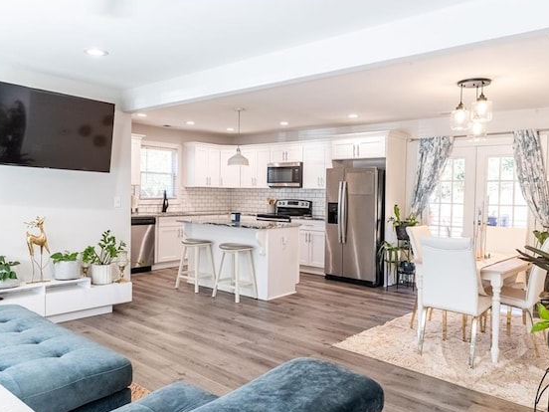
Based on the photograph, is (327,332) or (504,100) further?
(504,100)

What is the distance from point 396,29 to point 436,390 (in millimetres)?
2466

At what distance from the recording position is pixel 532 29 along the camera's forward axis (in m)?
2.34

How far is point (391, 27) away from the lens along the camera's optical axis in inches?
114

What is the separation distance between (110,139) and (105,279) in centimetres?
150

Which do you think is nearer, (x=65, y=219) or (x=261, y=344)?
(x=261, y=344)

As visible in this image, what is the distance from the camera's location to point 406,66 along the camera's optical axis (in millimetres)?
3852

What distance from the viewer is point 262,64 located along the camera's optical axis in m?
3.65

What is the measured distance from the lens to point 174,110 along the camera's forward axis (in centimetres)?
631

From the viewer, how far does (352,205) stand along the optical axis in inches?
259

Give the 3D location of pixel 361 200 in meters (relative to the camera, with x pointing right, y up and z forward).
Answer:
(1.30, 0.08, 6.50)

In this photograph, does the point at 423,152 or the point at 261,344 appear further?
the point at 423,152

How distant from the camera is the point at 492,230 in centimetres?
497

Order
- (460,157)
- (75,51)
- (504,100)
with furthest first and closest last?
(460,157) > (504,100) > (75,51)

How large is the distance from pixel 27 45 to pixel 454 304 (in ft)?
13.3

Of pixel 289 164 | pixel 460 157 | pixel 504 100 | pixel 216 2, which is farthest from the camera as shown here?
pixel 289 164

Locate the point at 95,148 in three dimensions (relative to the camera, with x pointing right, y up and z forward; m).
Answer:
(-1.86, 0.59, 4.53)

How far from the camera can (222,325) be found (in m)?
4.38

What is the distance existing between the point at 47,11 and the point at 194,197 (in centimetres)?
585

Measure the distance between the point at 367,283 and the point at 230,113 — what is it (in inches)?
128

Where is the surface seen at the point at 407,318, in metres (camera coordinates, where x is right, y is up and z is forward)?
(1.44, -1.22, 4.73)

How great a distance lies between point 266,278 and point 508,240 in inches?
111

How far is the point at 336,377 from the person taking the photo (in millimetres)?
1462
